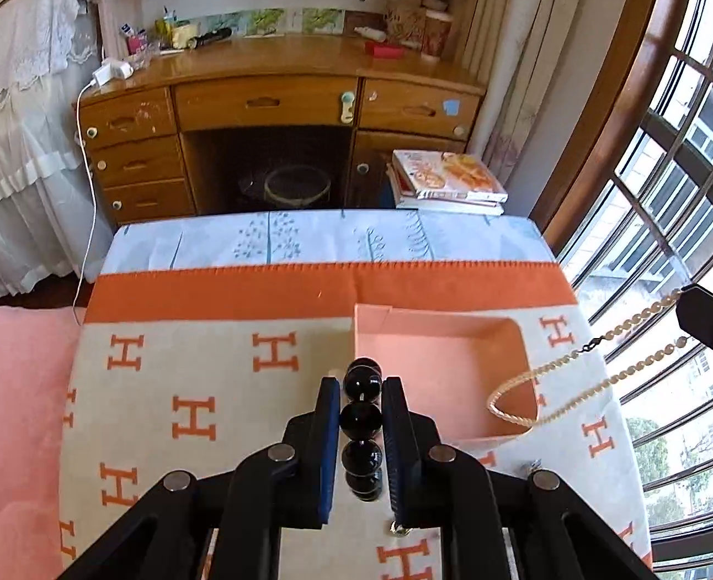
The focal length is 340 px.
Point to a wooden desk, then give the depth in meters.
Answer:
[274, 111], 0.786 meters

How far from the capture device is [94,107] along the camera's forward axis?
63.0 centimetres

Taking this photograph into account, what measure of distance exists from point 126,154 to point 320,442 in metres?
1.068

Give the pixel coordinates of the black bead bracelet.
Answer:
(362, 420)

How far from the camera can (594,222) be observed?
795mm

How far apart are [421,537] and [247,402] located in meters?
0.204

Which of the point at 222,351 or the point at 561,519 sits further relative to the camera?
the point at 222,351

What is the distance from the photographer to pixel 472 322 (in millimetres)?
338

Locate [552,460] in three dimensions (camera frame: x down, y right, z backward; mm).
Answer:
(180, 210, -285)

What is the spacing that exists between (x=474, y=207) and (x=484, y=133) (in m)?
0.313

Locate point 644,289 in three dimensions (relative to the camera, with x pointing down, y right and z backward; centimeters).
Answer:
(-2.5, 162.6, -141.0)

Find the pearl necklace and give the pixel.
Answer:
(550, 387)

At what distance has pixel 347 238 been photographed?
0.440 m

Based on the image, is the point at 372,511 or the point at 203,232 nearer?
the point at 372,511

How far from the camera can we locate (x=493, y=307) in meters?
0.396

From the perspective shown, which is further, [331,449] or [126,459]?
[126,459]

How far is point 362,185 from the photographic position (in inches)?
39.79

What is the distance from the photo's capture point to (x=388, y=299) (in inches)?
15.23

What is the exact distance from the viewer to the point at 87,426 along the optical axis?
250 mm

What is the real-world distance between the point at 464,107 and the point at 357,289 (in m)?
0.718

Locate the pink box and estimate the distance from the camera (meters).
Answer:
[440, 348], 0.353 meters
